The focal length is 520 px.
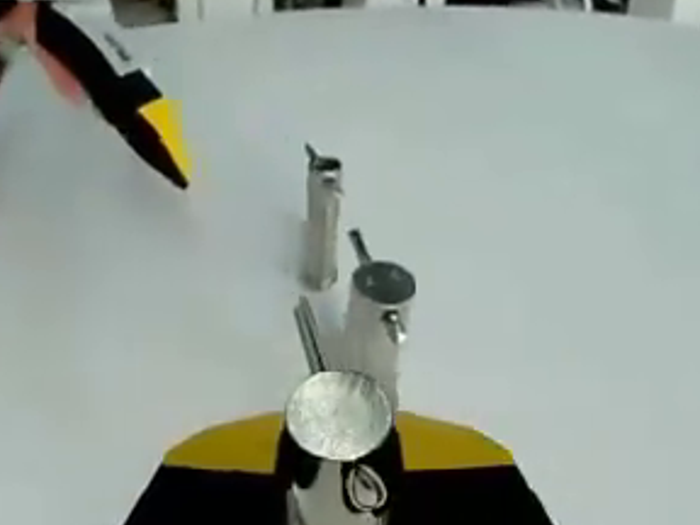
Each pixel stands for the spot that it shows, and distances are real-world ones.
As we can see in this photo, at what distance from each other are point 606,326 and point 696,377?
55 millimetres

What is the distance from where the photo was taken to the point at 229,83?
0.40 m

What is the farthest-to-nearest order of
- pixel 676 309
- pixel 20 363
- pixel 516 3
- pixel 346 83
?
pixel 516 3 > pixel 346 83 > pixel 676 309 > pixel 20 363

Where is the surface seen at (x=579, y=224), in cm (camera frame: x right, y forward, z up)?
(13.6, 28.3, 1.9)

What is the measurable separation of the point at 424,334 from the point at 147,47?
0.43 metres

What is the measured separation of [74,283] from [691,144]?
48.0cm

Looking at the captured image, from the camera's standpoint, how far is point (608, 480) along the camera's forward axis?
16.5cm

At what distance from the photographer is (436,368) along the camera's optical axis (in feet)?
0.67

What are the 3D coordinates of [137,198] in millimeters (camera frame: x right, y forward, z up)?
(-122, 276, 35)

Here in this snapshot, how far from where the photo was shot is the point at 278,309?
22.3cm

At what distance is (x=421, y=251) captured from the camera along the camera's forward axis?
0.848ft

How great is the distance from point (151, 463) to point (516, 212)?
22.9 cm

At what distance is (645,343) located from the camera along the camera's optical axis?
21.6 centimetres

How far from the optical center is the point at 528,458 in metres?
0.17

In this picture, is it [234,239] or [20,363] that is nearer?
[20,363]

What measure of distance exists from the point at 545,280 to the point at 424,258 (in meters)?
0.06

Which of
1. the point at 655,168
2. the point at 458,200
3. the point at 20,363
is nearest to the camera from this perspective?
the point at 20,363

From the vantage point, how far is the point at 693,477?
0.16 metres

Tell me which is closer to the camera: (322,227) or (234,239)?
(322,227)

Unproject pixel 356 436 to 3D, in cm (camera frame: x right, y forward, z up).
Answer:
(0.1, 9.1, -3.2)

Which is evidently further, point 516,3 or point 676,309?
point 516,3

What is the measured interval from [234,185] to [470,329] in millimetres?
156

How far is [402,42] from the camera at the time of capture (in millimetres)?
502
